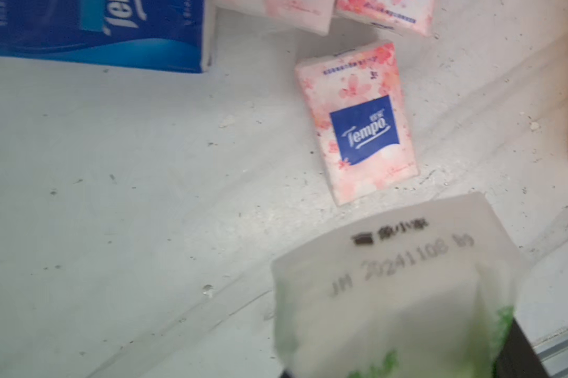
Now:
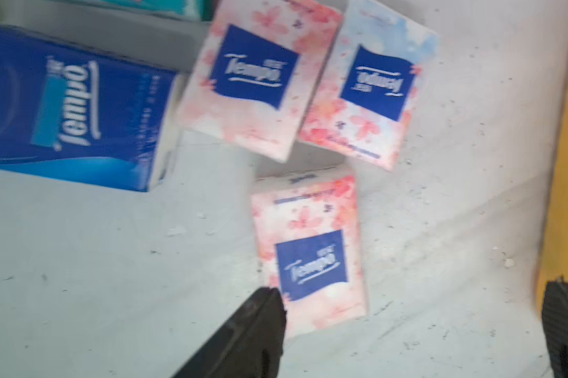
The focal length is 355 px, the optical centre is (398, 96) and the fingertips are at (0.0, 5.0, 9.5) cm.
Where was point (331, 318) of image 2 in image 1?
[389, 178]
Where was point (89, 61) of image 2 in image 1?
out of view
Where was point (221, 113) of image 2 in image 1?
out of view
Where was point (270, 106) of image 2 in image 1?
out of view
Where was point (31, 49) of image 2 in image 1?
out of view
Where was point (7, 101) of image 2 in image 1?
out of view
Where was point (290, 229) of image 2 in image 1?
[342, 97]
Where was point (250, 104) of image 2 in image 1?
out of view
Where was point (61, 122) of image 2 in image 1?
[106, 4]
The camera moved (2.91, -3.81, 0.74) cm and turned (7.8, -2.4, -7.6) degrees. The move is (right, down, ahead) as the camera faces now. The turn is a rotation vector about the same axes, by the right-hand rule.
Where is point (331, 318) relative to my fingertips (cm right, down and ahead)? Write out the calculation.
In image 1: (389, 178)
Lens distortion: small, but non-square pixels can throw off triangulation
Estimated depth ≈ 17.9 cm
Right of the camera ≈ -3.4 cm
Down from the camera ≈ 10.5 cm
From the fingertips = (right, down, depth) - fingertips = (-3.4, 10.5, 17.9) - (0.0, 5.0, 9.5) = (-3.4, 5.5, 8.4) cm
Between the fingers? no
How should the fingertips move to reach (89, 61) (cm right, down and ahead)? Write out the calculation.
In image 1: out of view, so can't triangulate
Estimated depth ≈ 14.2 cm
Right of the camera = (x - centre x) × depth / focal length = (89 - 398) × 14.2 / 355 = -12.4 cm
Down from the camera = (y - centre y) × depth / focal length = (61 - 96) × 14.2 / 355 = -1.4 cm
From the fingertips = (right, down, depth) - fingertips = (-12.4, -1.4, 14.2) - (0.0, 5.0, 9.5) = (-12.4, -6.4, 4.7) cm
Between the fingers? no
